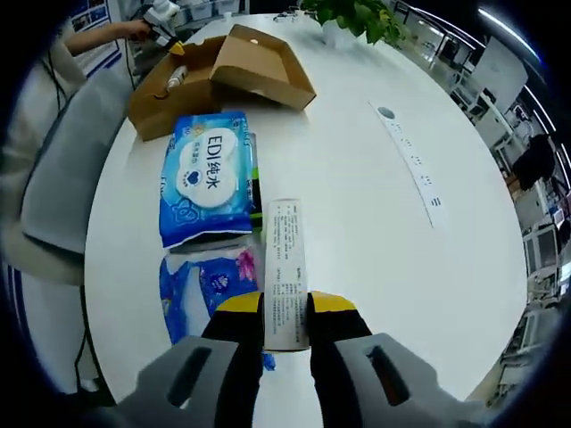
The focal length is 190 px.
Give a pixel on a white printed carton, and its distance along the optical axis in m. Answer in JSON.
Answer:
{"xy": [285, 272], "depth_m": 0.121}

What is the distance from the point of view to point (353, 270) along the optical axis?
0.196m

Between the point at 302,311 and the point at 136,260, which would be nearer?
the point at 302,311

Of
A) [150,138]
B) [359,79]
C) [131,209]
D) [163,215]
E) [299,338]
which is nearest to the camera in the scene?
[299,338]

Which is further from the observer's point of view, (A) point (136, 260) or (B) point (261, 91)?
(B) point (261, 91)

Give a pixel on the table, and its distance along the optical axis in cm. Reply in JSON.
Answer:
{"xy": [375, 205], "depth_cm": 23.1}

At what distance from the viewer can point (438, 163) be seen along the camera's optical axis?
28.0 cm

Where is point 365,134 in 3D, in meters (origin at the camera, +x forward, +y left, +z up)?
(0.285, -0.136, 0.132)

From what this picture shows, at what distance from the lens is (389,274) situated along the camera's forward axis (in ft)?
0.642

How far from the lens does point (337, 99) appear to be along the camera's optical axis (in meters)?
0.322

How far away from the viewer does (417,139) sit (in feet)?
0.983

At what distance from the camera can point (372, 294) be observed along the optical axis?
18.6 centimetres

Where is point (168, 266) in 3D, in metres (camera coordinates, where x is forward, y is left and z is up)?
(0.157, 0.119, -0.056)

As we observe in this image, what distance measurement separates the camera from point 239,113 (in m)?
0.231

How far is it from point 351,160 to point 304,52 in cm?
46.7

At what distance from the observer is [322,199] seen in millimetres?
229

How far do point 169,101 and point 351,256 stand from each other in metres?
0.328

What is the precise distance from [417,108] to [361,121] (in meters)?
0.255

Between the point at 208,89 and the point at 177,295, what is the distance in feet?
0.841
